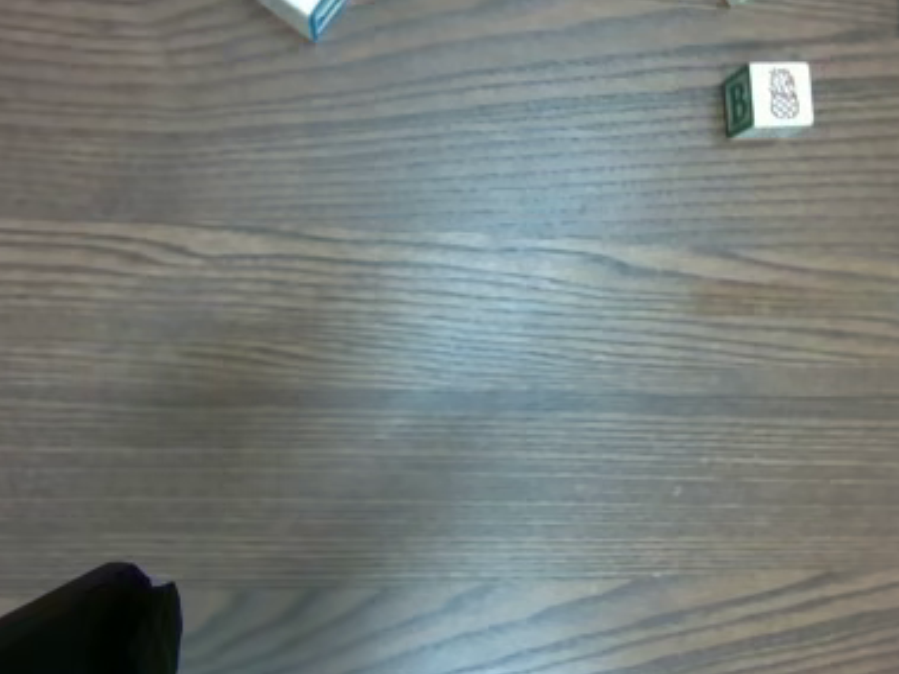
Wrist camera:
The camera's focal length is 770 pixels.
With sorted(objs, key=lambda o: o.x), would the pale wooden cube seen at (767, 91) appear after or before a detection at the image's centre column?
after

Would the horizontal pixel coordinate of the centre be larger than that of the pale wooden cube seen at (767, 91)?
no

